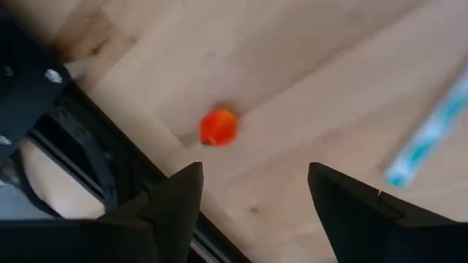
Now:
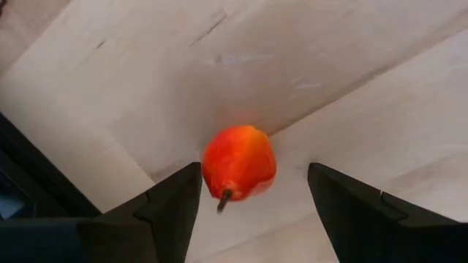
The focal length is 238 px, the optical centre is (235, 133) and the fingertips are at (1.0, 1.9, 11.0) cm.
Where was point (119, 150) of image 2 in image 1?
[160, 124]
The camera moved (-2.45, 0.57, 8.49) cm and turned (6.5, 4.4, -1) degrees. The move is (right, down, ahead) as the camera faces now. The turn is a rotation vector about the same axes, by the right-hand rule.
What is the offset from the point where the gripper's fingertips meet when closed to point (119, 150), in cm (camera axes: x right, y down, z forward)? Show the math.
Same point in image 1: (160, 124)
Lens distortion: small
Corrected for the turn = (160, 124) rotated by (-6.5, -4.4, 1) degrees = (139, 150)
Parallax in x = 139 - 119 = 20 px
Pixels from centre = 139 - 235 = -96 px
Depth = (focal length × move right - pixels from centre × move ahead) / parallax = (238 × (-2.45) - (-96) × 8.49) / 20 = (-583.1 - (-815.04)) / 20 = 231.94 / 20 = 11.6 cm
Right of the camera = (x - centre x) × depth / focal length = (119 - 235) × 11.6 / 238 = -5.7 cm
Down from the camera = (y - centre y) × depth / focal length = (150 - 133) × 11.6 / 238 = 0.8 cm
From the fingertips = (right, down, depth) - fingertips = (-5.7, 0.8, 11.6) - (1.0, 1.9, 11.0) = (-6.7, -1.1, 0.6) cm
Is that point where the fingertips would close? no
